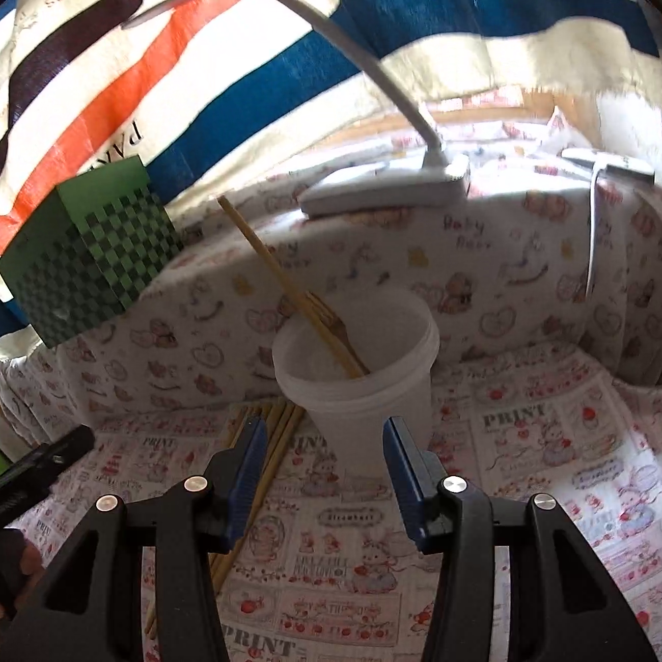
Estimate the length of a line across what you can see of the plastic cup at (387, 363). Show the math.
Real size ≈ 8.1 cm
Edges: (309, 414), (438, 331)
Size in the image = √((438 - 309)² + (414 - 331)²) = 153 px
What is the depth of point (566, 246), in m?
0.186
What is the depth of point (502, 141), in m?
0.242
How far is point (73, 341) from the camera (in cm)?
28.4
